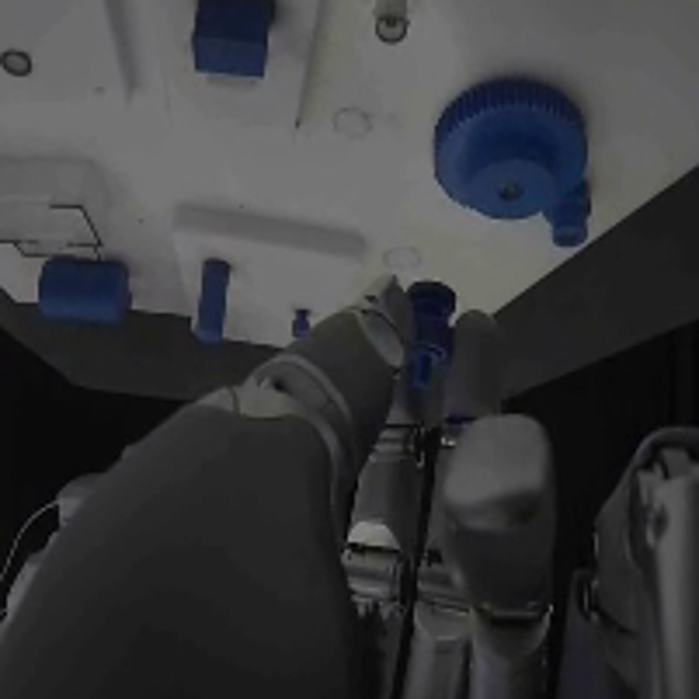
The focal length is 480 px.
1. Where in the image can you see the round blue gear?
(505, 147)
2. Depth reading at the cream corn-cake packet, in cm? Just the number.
No cream corn-cake packet in this image
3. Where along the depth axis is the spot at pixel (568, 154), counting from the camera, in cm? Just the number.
18.0
